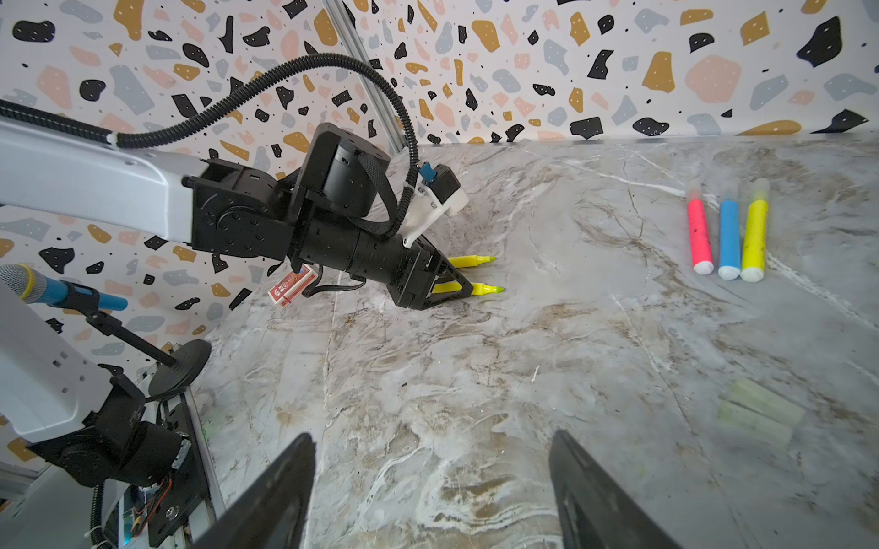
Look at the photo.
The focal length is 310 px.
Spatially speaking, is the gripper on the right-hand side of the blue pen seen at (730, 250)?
Nope.
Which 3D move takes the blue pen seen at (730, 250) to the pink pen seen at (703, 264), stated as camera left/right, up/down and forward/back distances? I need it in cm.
Left: 2.3 centimeters; down: 1.2 centimeters; forward: 0.4 centimeters.
